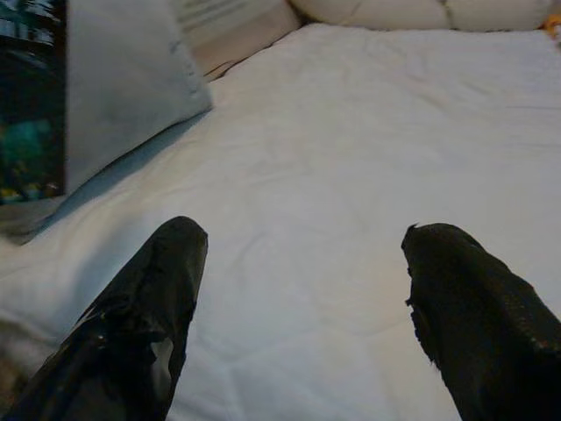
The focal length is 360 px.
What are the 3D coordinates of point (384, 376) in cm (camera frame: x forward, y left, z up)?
(27.7, -8.4, -13.4)

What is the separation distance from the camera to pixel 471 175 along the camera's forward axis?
1.563 ft

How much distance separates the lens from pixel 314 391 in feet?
0.917

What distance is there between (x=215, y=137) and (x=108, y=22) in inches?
7.95

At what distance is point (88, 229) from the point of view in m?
0.401

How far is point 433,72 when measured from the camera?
79.7 centimetres

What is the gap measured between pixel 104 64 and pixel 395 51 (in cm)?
75.4

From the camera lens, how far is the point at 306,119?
1.987 feet

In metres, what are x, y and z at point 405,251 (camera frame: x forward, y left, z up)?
(0.103, -0.037, -0.013)

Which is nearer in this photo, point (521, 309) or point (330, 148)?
point (521, 309)

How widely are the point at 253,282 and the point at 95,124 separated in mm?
269

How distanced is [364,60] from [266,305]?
744 millimetres

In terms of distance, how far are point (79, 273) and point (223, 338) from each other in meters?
0.179

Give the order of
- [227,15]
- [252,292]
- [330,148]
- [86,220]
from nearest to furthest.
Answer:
[252,292]
[86,220]
[330,148]
[227,15]

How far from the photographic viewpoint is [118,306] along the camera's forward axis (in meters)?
0.062

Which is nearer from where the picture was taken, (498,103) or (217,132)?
(217,132)

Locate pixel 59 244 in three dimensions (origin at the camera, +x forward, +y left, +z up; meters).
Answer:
(0.393, 0.246, -0.041)

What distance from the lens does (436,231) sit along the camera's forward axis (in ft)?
0.294

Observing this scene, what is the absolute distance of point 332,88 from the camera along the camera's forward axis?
2.382 ft

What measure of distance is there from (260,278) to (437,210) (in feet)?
0.756

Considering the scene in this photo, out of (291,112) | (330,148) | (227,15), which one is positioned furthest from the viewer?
(227,15)

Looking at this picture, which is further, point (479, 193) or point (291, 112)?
point (291, 112)

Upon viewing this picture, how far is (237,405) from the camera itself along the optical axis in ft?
0.960
